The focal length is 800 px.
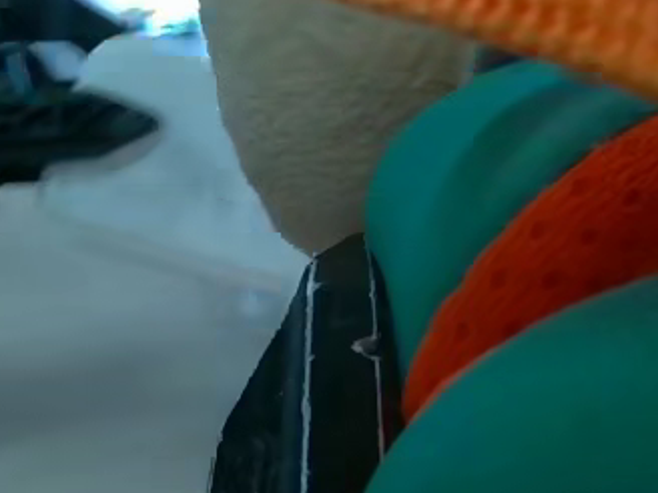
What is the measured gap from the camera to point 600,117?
67 mm

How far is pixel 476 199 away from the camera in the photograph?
7.1 cm

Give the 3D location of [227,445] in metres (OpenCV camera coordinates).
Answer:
(-0.008, 0.017, 0.068)

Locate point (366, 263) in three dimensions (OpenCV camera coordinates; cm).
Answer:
(0.4, 0.2, 7.9)

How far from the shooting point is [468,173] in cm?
7.3

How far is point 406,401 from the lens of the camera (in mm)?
64

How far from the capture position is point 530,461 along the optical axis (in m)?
0.05

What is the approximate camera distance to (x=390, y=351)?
0.225ft

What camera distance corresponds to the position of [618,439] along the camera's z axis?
52 millimetres

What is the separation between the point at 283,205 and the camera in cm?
10.5

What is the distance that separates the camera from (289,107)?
0.10 metres

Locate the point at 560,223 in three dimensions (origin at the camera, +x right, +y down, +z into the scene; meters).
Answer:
(0.018, -0.002, 0.060)

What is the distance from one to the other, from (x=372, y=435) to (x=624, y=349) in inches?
0.81

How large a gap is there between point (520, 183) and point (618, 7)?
0.079 feet
